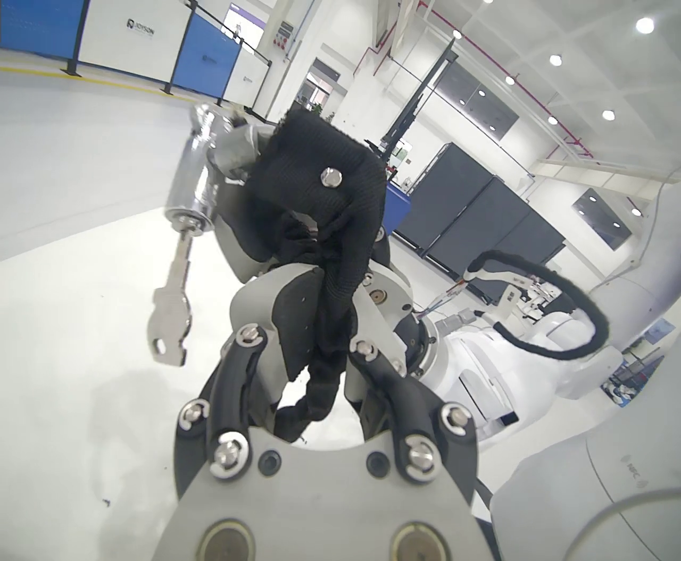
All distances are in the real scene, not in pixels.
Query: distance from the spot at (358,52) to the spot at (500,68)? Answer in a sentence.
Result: The segment joining the spot at (358,52) and the spot at (500,68) has a length of 3.02 m.
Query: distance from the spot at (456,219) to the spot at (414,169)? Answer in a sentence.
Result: The segment joining the spot at (456,219) and the spot at (414,169) has a length of 2.19 m.
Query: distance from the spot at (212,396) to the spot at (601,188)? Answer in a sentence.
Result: The segment joining the spot at (212,396) and the spot at (601,188) has a length of 7.87 m.
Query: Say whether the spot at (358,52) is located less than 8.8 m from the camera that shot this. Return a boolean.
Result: True
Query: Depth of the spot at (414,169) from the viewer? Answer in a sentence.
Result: The camera sees the spot at (414,169) at a depth of 5.51 m.
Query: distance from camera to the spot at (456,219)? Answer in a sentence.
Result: Along the camera's viewing axis, the spot at (456,219) is 3.92 m out.
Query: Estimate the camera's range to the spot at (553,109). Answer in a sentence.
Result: The distance between the lens and the spot at (553,109) is 5.13 m.
